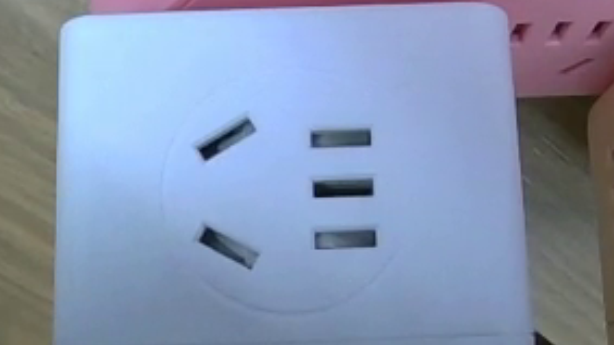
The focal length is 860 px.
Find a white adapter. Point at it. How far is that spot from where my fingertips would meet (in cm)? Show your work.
Where the fingertips would meet: pixel (308, 331), depth ~ 14.9 cm
White adapter: pixel (293, 237), depth ~ 10.7 cm
Ahead = object depth - fingertip depth = 10.7 - 14.9 = -4.2 cm
Right of the fingertips ~ 0.0 cm
Down from the fingertips ~ -1.7 cm
Straight-line distance = sqrt(ahead**2 + right**2 + down**2) = sqrt((-4.2)**2 + 0.0**2 + (-1.7)**2) = 4.5 cm
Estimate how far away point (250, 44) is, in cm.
11.0
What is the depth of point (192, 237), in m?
0.107
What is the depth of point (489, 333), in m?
0.106
